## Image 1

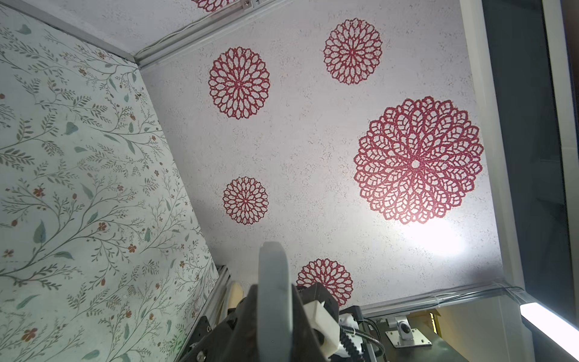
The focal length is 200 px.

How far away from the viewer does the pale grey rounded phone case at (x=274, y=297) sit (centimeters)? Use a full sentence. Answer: From the lens, the pale grey rounded phone case at (x=274, y=297) is about 6.8 cm away.
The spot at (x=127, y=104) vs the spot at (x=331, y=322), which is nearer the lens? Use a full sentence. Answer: Checking the spot at (x=127, y=104) against the spot at (x=331, y=322), the one with less depth is the spot at (x=331, y=322).
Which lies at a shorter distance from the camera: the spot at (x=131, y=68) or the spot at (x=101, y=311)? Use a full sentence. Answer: For the spot at (x=131, y=68) versus the spot at (x=101, y=311), closer to the camera is the spot at (x=101, y=311).
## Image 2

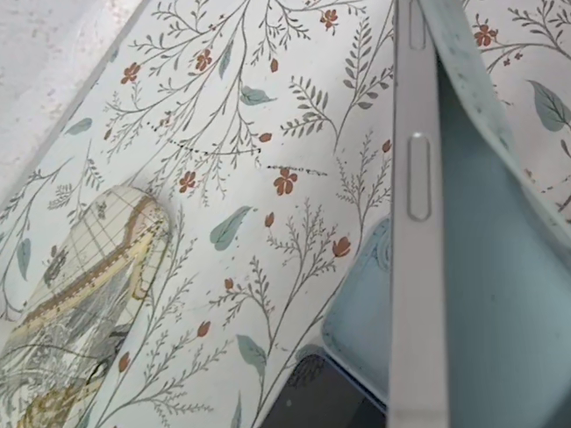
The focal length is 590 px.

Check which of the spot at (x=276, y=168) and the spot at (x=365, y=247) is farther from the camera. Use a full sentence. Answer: Ranking the spot at (x=276, y=168) and the spot at (x=365, y=247) by depth, the farther comes out as the spot at (x=276, y=168).
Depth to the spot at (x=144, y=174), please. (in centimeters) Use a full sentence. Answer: The spot at (x=144, y=174) lies at roughly 44.1 cm from the camera.
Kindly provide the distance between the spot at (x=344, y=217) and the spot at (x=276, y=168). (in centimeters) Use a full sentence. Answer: From the spot at (x=344, y=217) to the spot at (x=276, y=168) it is 6.2 cm.
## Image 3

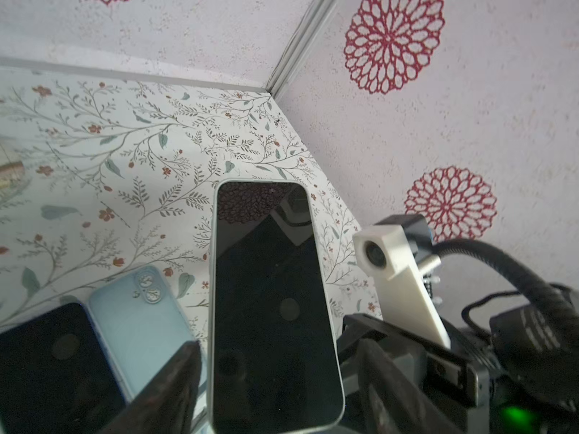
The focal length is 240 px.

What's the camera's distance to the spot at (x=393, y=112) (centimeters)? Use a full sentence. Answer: Along the camera's viewing axis, the spot at (x=393, y=112) is 57.6 cm out.
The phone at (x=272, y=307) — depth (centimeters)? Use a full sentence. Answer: Relative to the camera, the phone at (x=272, y=307) sits at a depth of 14.6 cm.
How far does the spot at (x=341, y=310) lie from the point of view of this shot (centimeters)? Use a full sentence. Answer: Seen from the camera, the spot at (x=341, y=310) lies at a depth of 43.7 cm.
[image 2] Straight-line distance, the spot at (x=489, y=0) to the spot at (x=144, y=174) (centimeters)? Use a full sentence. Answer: The actual distance between the spot at (x=489, y=0) and the spot at (x=144, y=174) is close to 25.8 cm.
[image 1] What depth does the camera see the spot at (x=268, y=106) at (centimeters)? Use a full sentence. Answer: Relative to the camera, the spot at (x=268, y=106) sits at a depth of 66.8 cm.
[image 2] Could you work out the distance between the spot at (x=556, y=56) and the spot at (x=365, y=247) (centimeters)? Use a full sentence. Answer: The Euclidean distance from the spot at (x=556, y=56) to the spot at (x=365, y=247) measures 13.5 cm.
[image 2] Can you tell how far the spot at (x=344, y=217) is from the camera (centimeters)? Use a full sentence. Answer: Looking through the camera, the spot at (x=344, y=217) is about 32.9 cm away.
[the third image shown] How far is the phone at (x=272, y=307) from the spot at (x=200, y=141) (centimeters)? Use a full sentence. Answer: The Euclidean distance from the phone at (x=272, y=307) to the spot at (x=200, y=141) measures 37.2 cm.
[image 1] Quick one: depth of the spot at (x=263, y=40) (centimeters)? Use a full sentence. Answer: The distance from the camera to the spot at (x=263, y=40) comes out to 63.1 cm.
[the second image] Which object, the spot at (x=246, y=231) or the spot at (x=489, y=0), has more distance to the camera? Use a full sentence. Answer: Between the spot at (x=246, y=231) and the spot at (x=489, y=0), the one lying at greater depth is the spot at (x=246, y=231).
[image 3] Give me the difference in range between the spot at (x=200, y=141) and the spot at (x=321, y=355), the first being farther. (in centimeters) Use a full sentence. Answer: The depth offset of the spot at (x=200, y=141) relative to the spot at (x=321, y=355) is 29.5 cm.
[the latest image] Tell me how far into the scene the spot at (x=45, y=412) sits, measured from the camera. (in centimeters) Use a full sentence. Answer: The spot at (x=45, y=412) lies at roughly 18.8 cm from the camera.
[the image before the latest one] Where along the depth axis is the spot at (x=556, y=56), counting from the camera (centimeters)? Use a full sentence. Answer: The camera is separated from the spot at (x=556, y=56) by 27.7 cm.
